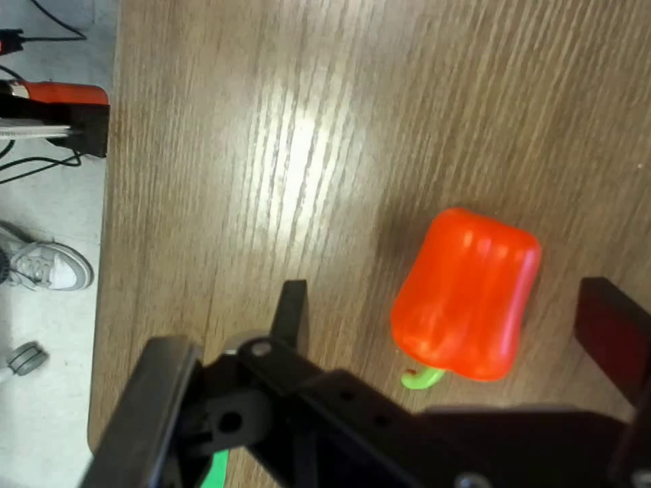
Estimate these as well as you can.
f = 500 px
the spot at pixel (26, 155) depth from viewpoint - 1025mm.
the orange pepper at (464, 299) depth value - 163mm.
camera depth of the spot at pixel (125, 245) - 245mm.
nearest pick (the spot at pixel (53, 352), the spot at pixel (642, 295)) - The spot at pixel (642, 295).
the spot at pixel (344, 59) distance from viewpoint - 205mm.
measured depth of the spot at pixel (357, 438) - 80mm.
